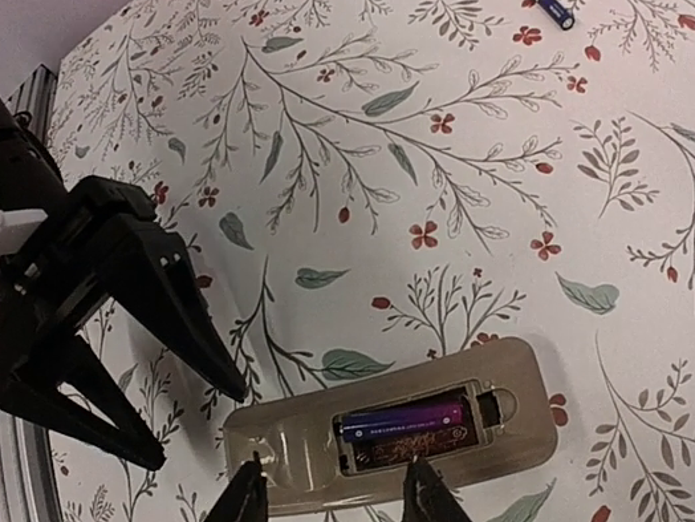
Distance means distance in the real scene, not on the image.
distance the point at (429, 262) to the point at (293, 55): 17.8 cm
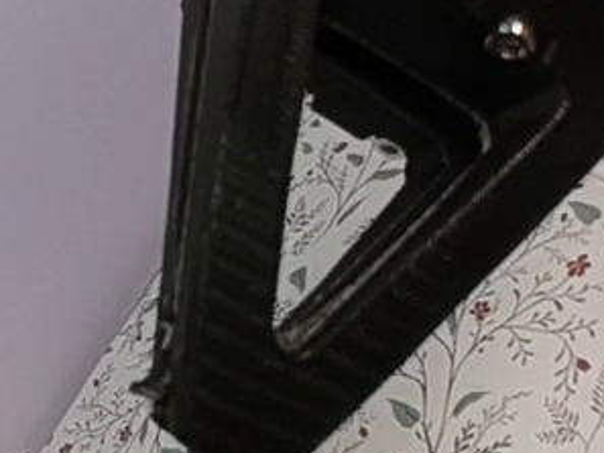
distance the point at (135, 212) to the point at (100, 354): 16.0 cm
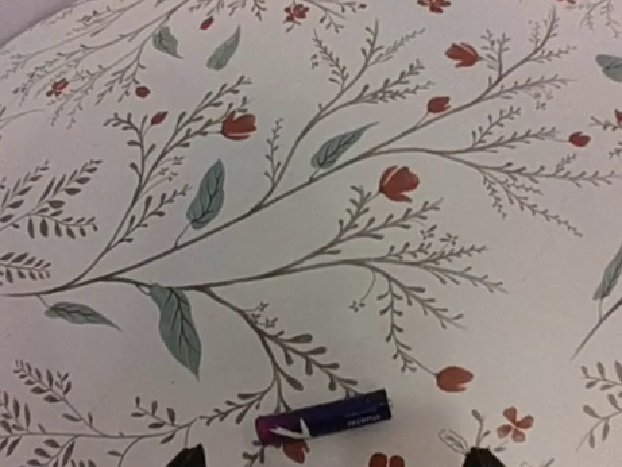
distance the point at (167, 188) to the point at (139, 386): 8.2 cm
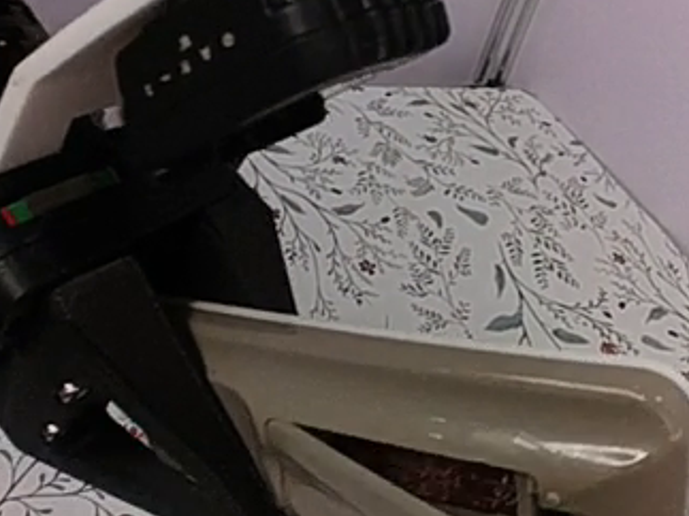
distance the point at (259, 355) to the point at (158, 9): 6.8 cm
